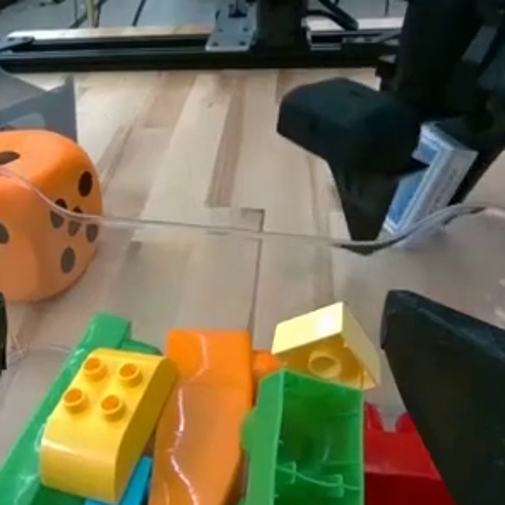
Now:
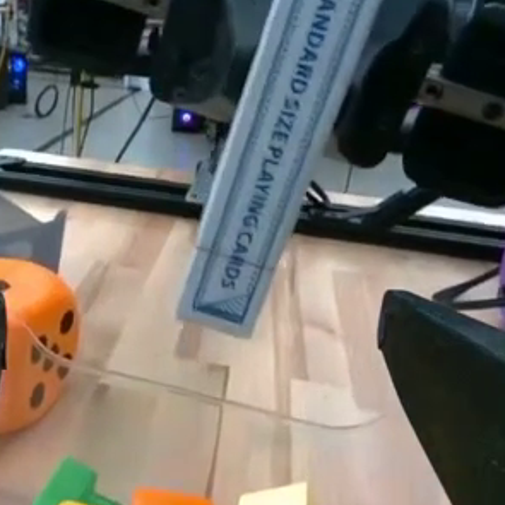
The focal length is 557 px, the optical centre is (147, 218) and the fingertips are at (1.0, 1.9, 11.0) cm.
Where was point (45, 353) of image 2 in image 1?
[67, 215]
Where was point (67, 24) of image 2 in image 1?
out of view
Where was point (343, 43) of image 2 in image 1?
out of view
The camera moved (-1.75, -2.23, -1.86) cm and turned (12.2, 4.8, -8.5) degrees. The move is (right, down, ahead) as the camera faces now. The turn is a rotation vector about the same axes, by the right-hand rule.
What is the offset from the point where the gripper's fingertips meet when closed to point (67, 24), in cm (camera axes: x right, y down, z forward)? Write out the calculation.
In image 1: out of view, so can't triangulate
Depth by eye ≈ 20.2 cm
Right of the camera = (x - centre x) × depth / focal length = (67 - 147) × 20.2 / 557 = -2.9 cm
Down from the camera = (y - centre y) × depth / focal length = (24 - 218) × 20.2 / 557 = -7.0 cm
Offset = (right, down, depth) - fingertips = (-2.9, -7.0, 20.2) - (1.0, 1.9, 11.0) = (-3.9, -8.9, 9.2) cm
Between the fingers? no
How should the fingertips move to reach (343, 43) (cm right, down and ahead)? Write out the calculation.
In image 1: out of view, so can't triangulate
Depth by eye ≈ 10.8 cm
Right of the camera = (x - centre x) × depth / focal length = (343 - 147) × 10.8 / 557 = 3.8 cm
Down from the camera = (y - centre y) × depth / focal length = (43 - 218) × 10.8 / 557 = -3.4 cm
Offset = (right, down, depth) - fingertips = (3.8, -3.4, 10.8) - (1.0, 1.9, 11.0) = (2.8, -5.3, -0.2) cm
Between the fingers? no
